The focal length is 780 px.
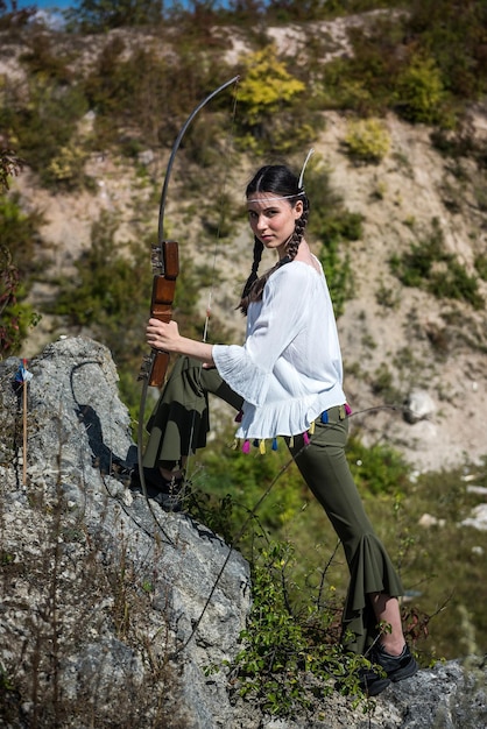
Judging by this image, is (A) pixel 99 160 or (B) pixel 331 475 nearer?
(B) pixel 331 475

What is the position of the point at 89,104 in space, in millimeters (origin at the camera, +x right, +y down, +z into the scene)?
(-2409, -4064, 12250)

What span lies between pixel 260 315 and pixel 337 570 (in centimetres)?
424

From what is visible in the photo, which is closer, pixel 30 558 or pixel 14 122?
pixel 30 558

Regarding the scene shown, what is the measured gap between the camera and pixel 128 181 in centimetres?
1162

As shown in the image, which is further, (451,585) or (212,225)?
(212,225)

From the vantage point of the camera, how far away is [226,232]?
11.2m

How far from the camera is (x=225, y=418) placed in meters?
9.21

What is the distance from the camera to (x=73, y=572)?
11.2ft

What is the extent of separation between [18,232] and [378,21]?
7.75m

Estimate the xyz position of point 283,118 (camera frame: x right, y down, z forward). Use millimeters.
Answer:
(628, -3853, 12273)

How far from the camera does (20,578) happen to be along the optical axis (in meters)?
3.29

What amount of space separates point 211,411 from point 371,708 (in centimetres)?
598

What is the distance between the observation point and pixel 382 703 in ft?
11.7

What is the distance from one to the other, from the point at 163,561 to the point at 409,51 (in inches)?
461

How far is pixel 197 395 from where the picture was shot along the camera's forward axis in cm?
372

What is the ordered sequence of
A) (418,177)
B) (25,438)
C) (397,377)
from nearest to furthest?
(25,438) → (397,377) → (418,177)

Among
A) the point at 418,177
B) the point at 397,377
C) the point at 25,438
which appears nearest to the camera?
the point at 25,438

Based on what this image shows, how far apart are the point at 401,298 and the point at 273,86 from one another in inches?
158

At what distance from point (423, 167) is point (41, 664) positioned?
36.2 ft

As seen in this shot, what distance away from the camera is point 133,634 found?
10.6ft

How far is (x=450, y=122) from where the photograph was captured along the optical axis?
12.7 m

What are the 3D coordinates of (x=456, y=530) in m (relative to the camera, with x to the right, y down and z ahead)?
(2.23, 1.74, 8.25)
